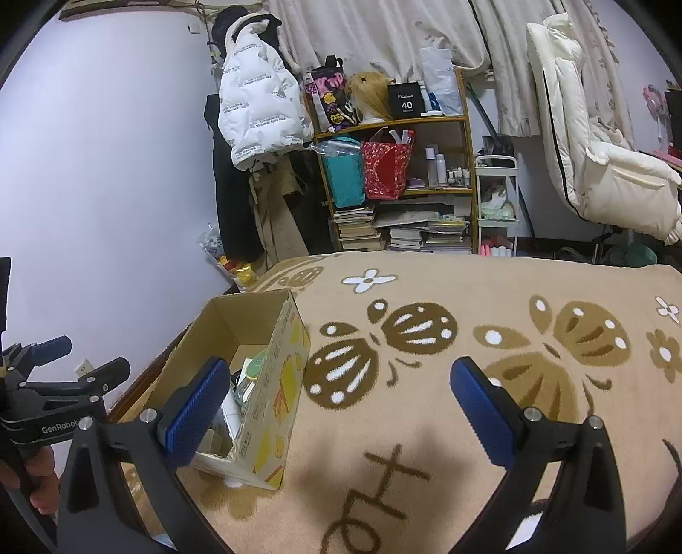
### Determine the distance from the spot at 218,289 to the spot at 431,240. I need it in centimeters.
About 114.7 cm

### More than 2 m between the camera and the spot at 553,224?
No

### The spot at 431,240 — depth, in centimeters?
About 120.3 cm

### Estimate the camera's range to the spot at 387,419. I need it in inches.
About 11.0 in

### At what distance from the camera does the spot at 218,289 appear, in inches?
About 53.3 in

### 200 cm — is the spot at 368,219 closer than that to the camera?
Yes

